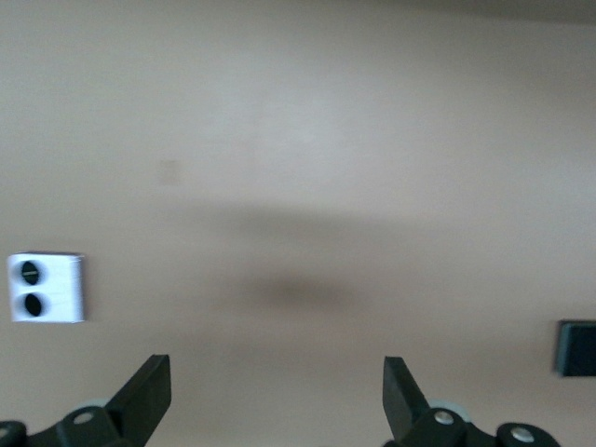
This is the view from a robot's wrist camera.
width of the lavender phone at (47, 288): 85 mm.
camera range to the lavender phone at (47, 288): 430 mm.
